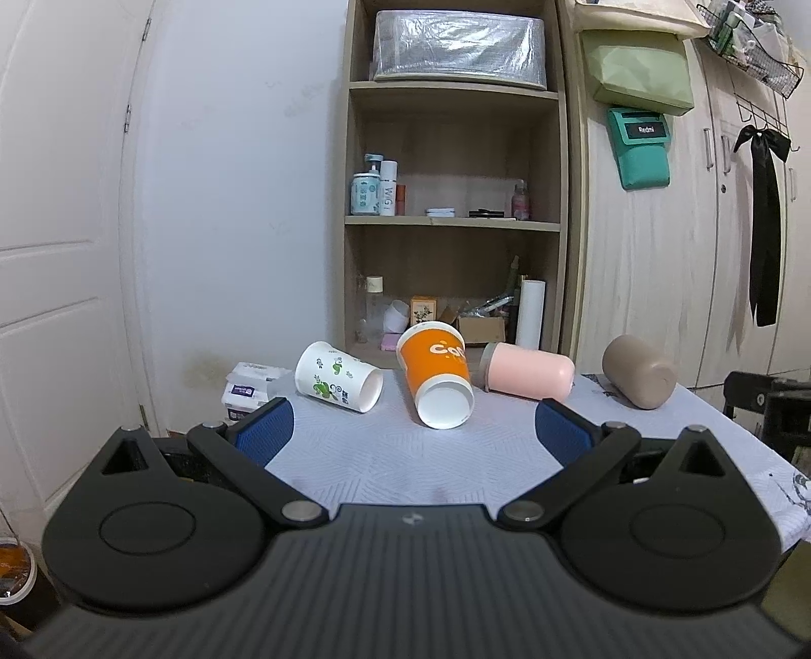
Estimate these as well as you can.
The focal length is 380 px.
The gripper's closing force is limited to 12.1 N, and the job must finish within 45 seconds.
Next: overall length of the white cup at [339, 374].

Looks like 0.105 meters.

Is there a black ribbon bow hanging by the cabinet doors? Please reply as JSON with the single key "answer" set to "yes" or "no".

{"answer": "yes"}

How wide is the white cup at [339, 374], for grasping purposes?

About 0.061 meters, judging by the image.

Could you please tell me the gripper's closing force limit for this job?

The closing force limit is 12.1 N.

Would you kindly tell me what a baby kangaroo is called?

A joey

Do you know how wide the orange cup at [436, 374] is?

The orange cup at [436, 374]: about 0.073 meters.

How far away does the white cup at [339, 374] sit from the point where this was shot?

Looks like 0.415 meters.

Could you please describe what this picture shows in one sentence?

A two-fingered gripper faces a cloth-covered table with several cups and tumblers lying on their sides, in front of a wooden shelf unit and cabinet doors.

